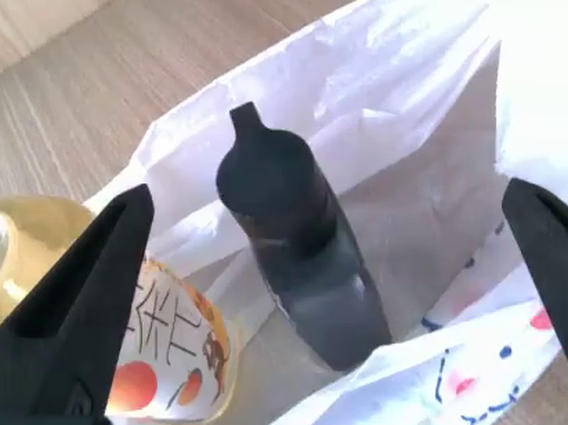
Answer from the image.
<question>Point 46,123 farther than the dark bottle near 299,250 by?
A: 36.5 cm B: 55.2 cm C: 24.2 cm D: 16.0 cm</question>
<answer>C</answer>
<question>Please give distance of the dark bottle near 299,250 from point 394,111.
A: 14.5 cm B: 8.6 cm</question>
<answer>A</answer>
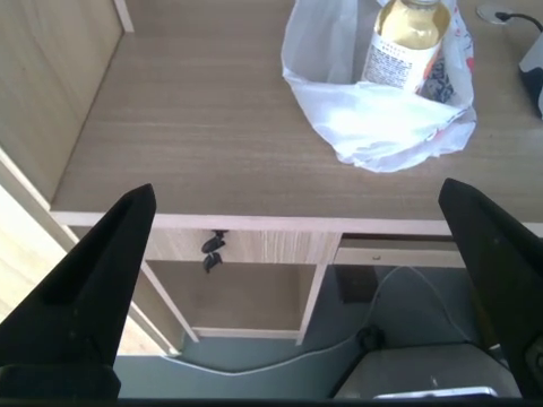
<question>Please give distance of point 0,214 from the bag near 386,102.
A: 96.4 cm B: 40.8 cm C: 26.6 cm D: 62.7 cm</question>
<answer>B</answer>
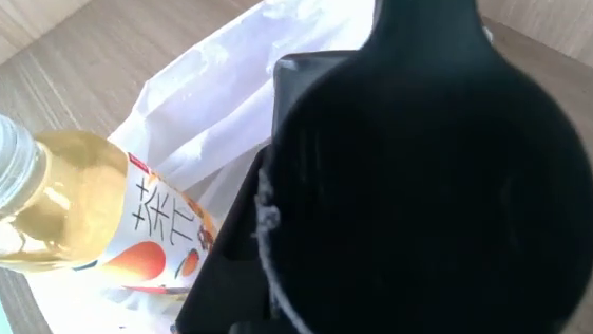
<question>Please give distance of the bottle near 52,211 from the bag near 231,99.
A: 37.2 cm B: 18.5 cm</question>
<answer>B</answer>
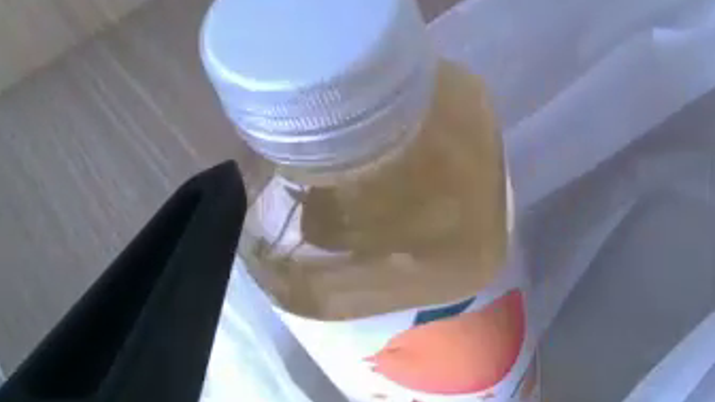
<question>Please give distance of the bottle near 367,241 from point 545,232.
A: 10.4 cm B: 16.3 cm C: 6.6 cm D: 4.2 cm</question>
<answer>B</answer>
